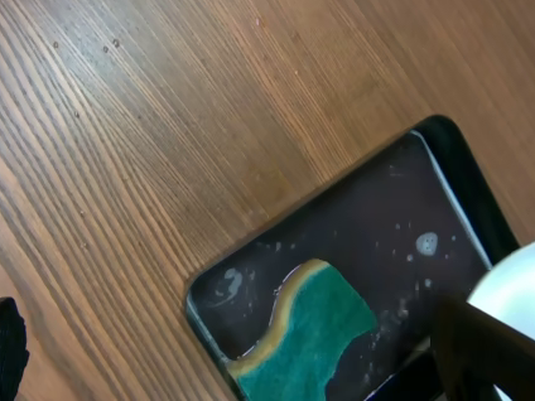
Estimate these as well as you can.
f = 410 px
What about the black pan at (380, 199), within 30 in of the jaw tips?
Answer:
yes
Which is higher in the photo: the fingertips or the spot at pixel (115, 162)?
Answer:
the spot at pixel (115, 162)
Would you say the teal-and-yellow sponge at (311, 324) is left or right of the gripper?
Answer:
right
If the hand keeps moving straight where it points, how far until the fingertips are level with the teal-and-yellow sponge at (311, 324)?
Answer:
around 0.157 m
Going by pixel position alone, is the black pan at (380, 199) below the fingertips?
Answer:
no
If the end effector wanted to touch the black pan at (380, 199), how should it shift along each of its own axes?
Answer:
right by 0.131 m, then down by 0.104 m, then forward by 0.240 m
